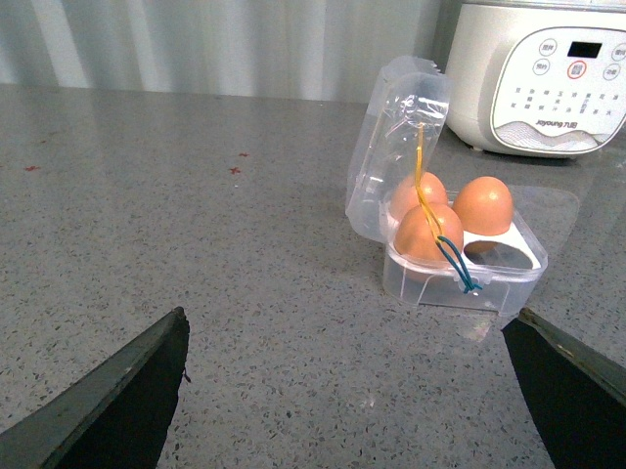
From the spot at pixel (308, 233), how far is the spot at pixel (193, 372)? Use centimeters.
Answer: 15.2 cm
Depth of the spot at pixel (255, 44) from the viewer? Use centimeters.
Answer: 67.1 cm
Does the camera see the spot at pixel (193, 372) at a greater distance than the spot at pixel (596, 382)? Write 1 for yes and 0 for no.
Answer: 1
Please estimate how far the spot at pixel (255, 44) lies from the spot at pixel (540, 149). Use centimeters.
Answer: 48.3 cm
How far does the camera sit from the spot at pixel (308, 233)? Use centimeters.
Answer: 31.9 cm
